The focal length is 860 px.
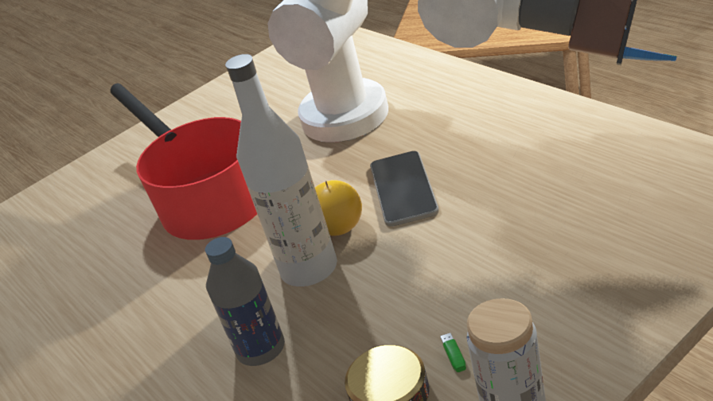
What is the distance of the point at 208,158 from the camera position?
131.6 cm

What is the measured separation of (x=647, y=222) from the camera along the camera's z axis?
103.4 cm

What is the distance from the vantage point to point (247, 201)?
1.20 m

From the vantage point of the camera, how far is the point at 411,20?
6.866ft

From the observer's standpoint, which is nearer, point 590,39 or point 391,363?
point 391,363

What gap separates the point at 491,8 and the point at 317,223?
34.0 cm

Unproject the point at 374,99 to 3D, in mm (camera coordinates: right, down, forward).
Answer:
(28, -157, 1335)

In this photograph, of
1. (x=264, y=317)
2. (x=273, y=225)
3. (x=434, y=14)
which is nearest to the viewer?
(x=264, y=317)

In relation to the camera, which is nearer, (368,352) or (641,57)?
(368,352)

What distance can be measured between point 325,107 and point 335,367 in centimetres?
49.1

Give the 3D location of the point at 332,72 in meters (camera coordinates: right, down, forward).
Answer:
(-0.036, -0.191, 1.280)

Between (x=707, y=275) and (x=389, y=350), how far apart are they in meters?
0.36

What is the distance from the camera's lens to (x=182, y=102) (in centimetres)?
154.4

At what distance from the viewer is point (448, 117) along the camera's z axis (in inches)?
51.69

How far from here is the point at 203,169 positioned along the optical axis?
1.32 m

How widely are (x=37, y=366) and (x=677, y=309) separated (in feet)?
2.49

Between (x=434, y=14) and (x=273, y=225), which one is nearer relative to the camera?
(x=273, y=225)

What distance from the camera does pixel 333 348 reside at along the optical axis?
98.3 centimetres

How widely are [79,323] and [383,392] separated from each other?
461 mm

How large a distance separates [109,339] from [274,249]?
0.784 ft

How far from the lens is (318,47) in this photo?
1.23 m

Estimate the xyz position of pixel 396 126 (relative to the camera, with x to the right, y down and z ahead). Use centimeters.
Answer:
(6.2, -11.4, 132.6)

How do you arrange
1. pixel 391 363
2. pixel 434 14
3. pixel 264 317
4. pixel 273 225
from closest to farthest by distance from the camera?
pixel 391 363 → pixel 264 317 → pixel 273 225 → pixel 434 14
